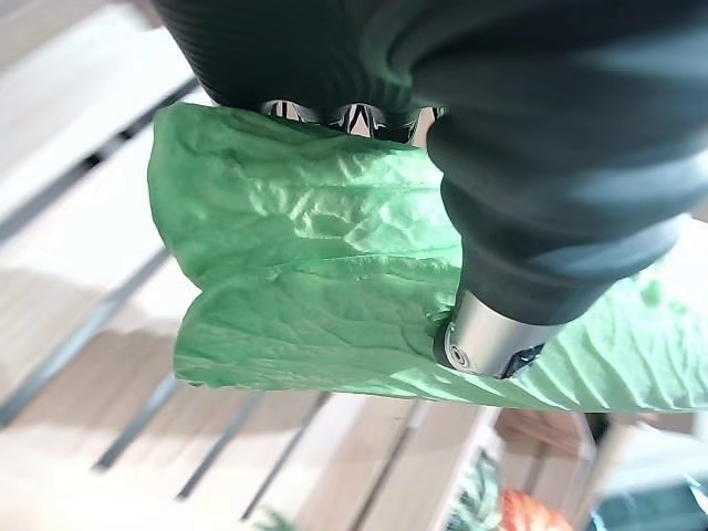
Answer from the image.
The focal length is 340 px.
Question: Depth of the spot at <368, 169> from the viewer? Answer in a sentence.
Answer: The distance from the camera to the spot at <368, 169> comes out to 0.112 m.

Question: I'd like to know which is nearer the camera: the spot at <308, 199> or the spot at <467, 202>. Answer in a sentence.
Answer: Comparing the spot at <308, 199> with the spot at <467, 202>, the nearer to the camera is the spot at <467, 202>.

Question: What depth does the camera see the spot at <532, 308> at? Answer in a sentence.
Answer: From the viewpoint of this photo, the spot at <532, 308> is 0.074 m away.

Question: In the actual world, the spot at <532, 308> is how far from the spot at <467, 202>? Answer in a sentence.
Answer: The Euclidean distance from the spot at <532, 308> to the spot at <467, 202> measures 0.028 m.

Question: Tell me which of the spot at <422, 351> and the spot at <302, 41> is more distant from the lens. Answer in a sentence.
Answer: Of the pair the spot at <422, 351> and the spot at <302, 41>, the one farther out is the spot at <422, 351>.

